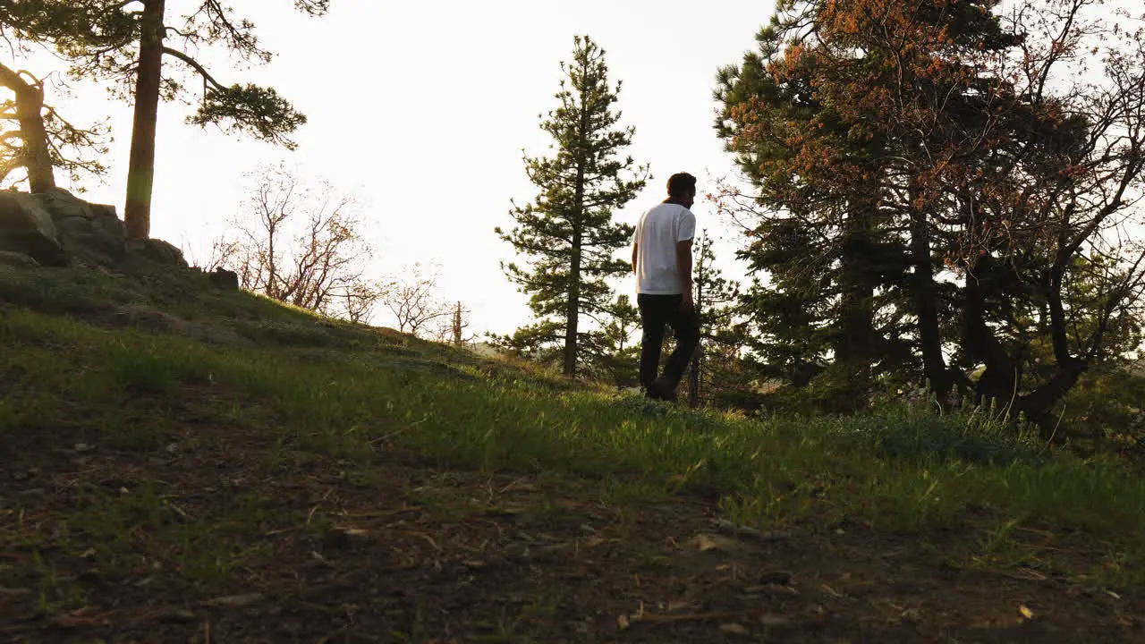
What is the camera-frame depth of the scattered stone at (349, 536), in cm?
285.5
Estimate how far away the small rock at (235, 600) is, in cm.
238.3
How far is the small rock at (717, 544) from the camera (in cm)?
307.4
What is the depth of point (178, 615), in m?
2.281
